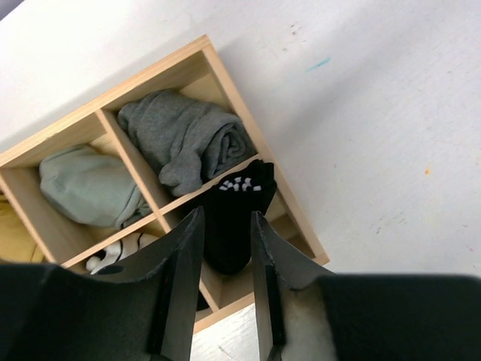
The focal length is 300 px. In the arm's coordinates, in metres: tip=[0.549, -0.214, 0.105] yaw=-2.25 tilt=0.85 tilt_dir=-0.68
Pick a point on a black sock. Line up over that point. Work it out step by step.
Black sock: at (246, 191)
Going straight down, the gripper lands at: (229, 209)
Gap right in the image: about 0.009 m
Gap up in the image: about 0.011 m
Image right, in the arm's axes = (cos(yaw), sin(yaw)) = (cos(-2.25), sin(-2.25)) = (-0.628, -0.778)
Image up, in the arm's axes = (-sin(yaw), cos(yaw)) = (0.778, -0.628)
Move = gap right * image right + gap up * image up = 0.009 * (-0.628, -0.778) + 0.011 * (0.778, -0.628) = (0.003, -0.014) m
Target = tip + move = (0.549, -0.214) + (0.003, -0.014) = (0.552, -0.228) m
Length of the move = sqrt(0.003^2 + (-0.014)^2) = 0.014 m
Lined up before moving (within 0.02 m)? 0.014 < 0.02, so yes
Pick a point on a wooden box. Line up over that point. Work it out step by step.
Wooden box: at (194, 71)
Going straight down, the gripper lands at: (229, 209)
Gap right in the image: about -0.027 m
Gap up in the image: about 0.091 m
Image right, in the arm's axes = (cos(yaw), sin(yaw)) = (cos(-2.25), sin(-2.25)) = (-0.628, -0.778)
Image up, in the arm's axes = (-sin(yaw), cos(yaw)) = (0.778, -0.628)
Move = gap right * image right + gap up * image up = -0.027 * (-0.628, -0.778) + 0.091 * (0.778, -0.628) = (0.088, -0.036) m
Target = tip + move = (0.549, -0.214) + (0.088, -0.036) = (0.637, -0.250) m
Length of the move = sqrt(0.088^2 + (-0.036)^2) = 0.095 m
Lined up before moving (within 0.02 m)? 0.095 >= 0.02, so no
